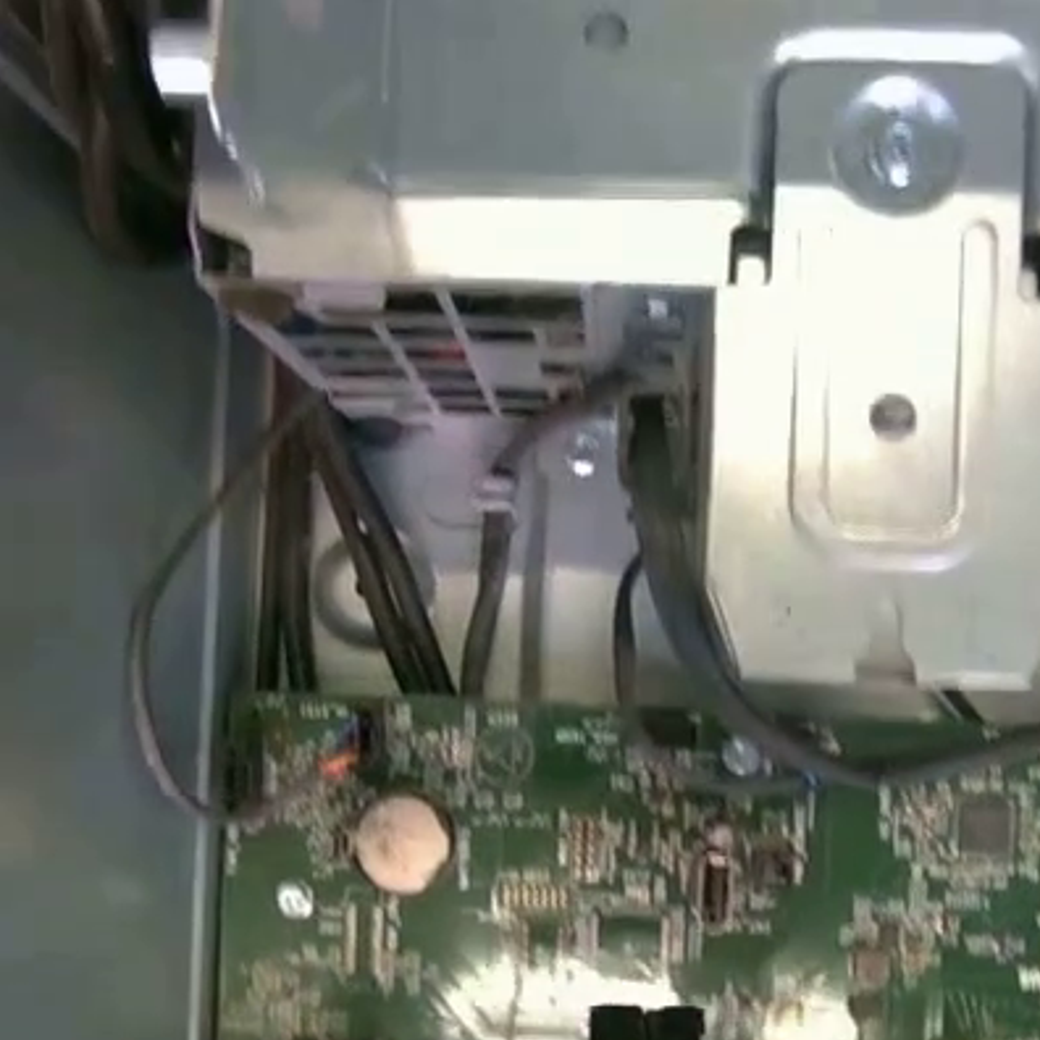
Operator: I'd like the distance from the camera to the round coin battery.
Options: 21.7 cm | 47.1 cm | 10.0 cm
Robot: 21.7 cm
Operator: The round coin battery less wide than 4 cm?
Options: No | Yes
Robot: Yes
